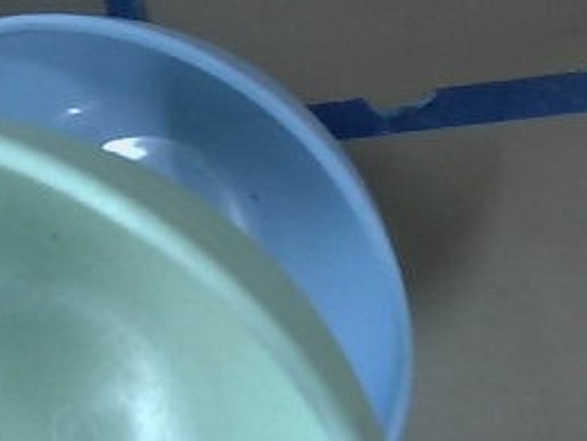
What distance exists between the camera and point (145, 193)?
138mm

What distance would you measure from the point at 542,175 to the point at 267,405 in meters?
0.102

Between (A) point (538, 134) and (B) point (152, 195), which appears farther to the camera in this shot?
(A) point (538, 134)

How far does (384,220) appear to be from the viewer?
0.257m

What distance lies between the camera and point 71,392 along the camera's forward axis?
20.1 cm

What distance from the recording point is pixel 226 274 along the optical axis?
0.429 feet

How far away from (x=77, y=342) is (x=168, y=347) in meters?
0.019

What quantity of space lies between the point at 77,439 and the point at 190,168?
0.251 feet

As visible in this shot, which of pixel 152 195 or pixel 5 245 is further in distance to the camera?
pixel 5 245

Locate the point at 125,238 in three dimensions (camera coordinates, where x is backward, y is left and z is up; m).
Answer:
(-0.171, 0.027, -0.003)

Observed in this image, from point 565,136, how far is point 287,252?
0.072m

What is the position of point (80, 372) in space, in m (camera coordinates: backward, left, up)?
(-0.199, 0.040, -0.028)

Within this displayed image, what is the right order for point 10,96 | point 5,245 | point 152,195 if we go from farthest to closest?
point 10,96 → point 5,245 → point 152,195

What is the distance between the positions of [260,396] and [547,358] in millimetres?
109

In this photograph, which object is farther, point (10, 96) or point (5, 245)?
point (10, 96)

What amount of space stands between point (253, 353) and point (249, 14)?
0.318 feet

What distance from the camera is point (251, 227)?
256 mm

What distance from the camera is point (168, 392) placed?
0.194 metres

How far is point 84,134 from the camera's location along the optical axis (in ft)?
0.827

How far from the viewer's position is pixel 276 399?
0.580ft

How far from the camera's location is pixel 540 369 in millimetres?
265

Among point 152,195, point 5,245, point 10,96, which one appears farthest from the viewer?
point 10,96

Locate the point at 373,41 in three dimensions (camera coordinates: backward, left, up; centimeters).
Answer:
(-24.1, -1.9, 4.2)
